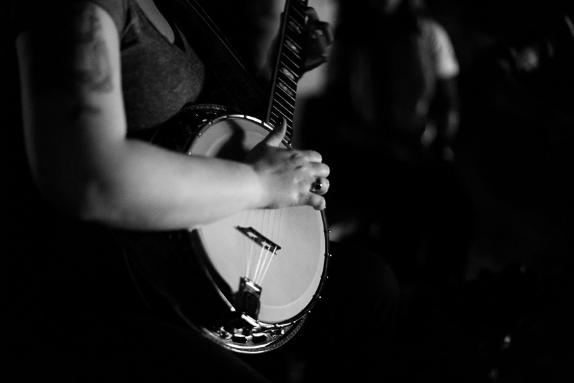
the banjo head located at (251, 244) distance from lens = 83.7 centimetres
